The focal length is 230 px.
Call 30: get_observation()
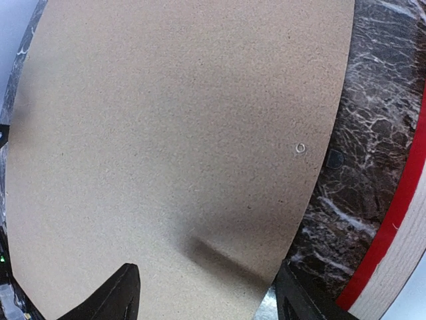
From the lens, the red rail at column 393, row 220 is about 73 mm away.
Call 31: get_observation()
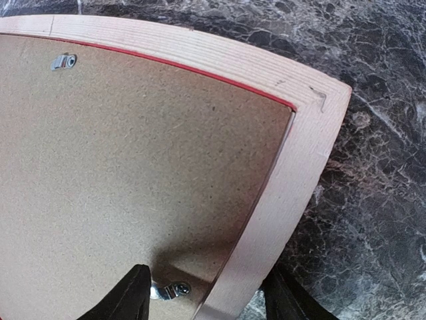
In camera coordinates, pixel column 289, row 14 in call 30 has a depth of 92 mm.
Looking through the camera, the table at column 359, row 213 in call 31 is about 83 mm away.
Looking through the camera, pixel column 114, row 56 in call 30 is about 140 mm away.
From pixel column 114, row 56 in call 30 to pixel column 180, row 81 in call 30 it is 64 mm.
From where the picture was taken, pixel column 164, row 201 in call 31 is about 98 mm away.
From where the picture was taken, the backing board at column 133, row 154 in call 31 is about 100 mm away.
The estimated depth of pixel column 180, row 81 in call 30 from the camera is 116 mm.
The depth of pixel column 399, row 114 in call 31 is 75 mm.
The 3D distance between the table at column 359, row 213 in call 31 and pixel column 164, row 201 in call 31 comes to 87 mm.
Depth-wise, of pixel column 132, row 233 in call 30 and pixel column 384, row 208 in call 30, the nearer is pixel column 384, row 208 in call 30.
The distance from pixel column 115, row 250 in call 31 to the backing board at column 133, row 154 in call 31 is 52 mm.
